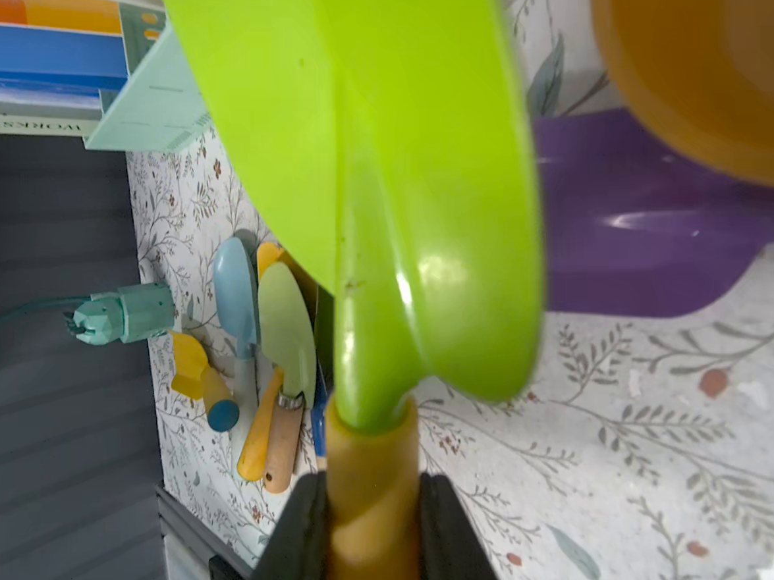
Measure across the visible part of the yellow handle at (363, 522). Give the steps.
Physical size ≈ 1.5 cm
Endpoints: (331, 522), (417, 522)
Size in the image = 417 − 331 = 86 px
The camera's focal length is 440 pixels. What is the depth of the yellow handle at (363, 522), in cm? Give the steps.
Distance from the camera = focal length × physical size / size in the image = 440 × 1.5 / 86 = 7.7 cm
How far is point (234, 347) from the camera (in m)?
0.436
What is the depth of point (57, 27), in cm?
32.5
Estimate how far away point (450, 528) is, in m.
0.075
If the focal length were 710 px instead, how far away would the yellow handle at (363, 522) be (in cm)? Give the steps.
Distance from the camera = focal length × physical size / size in the image = 710 × 1.5 / 86 = 12.4 cm
